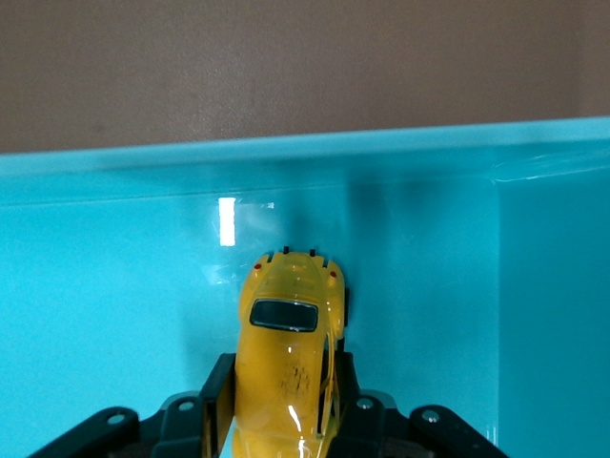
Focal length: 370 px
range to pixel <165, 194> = 16.0 cm
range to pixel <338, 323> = 15.3 cm
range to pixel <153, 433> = 10.9 cm
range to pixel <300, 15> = 16.1 cm
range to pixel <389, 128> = 16.6 cm
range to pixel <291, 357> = 13.4 cm
